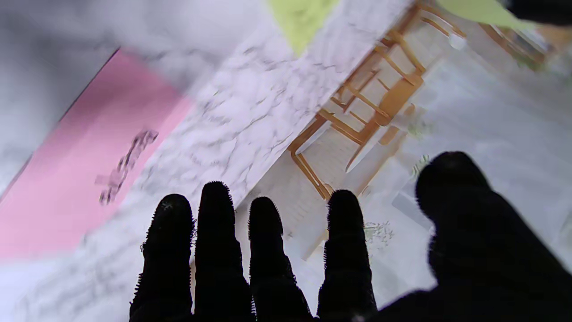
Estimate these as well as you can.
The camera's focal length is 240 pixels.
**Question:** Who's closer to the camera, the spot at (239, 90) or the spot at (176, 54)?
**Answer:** spot at (176, 54)

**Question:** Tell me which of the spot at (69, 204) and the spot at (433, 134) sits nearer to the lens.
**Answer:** spot at (69, 204)

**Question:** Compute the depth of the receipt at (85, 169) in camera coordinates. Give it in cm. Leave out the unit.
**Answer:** 16.7

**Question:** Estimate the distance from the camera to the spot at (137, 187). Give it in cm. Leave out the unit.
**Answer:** 22.3

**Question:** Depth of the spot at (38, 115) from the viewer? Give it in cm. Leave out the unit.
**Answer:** 12.5

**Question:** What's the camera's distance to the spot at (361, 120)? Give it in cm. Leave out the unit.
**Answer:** 64.3

